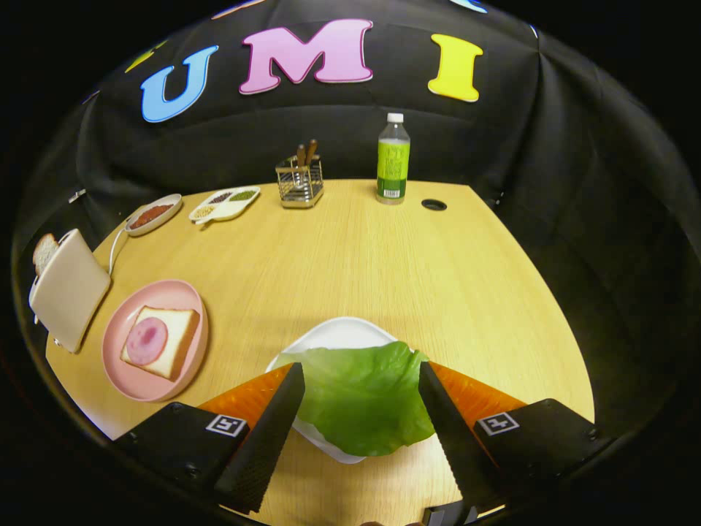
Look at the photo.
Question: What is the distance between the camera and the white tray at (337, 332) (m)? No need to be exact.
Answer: ~0.24 m

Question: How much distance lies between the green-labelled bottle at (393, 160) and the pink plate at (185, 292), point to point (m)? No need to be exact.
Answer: ~0.44 m

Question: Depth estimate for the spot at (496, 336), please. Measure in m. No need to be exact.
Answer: ~0.23 m

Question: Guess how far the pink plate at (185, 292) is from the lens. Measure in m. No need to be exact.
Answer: ~0.28 m

